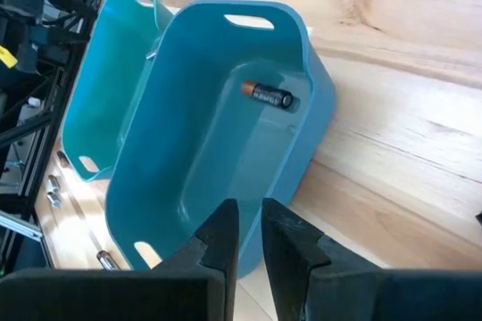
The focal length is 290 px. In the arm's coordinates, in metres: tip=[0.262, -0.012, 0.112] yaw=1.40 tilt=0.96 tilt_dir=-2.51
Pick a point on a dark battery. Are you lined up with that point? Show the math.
Dark battery: pixel (278, 97)
Spot straight below the gripper: (363, 223)
Offset right in the image ≈ -0.049 m
Offset up in the image ≈ 0.102 m
Image right, in the arm's axes = (cos(yaw), sin(yaw)) = (cos(1.40), sin(1.40)) = (0.170, 0.985)
Image up, in the arm's axes = (-sin(yaw), cos(yaw)) = (-0.985, 0.170)
Move = offset right × image right + offset up × image up = -0.049 × (0.170, 0.985) + 0.102 × (-0.985, 0.170) = (-0.109, -0.031) m
Target = tip + move = (0.262, -0.012) + (-0.109, -0.031) = (0.153, -0.043) m
Length of the move = √((-0.109)² + (-0.031)²) = 0.113 m
Lined up (within 0.02 m)? 0.113 ≥ 0.02, so no
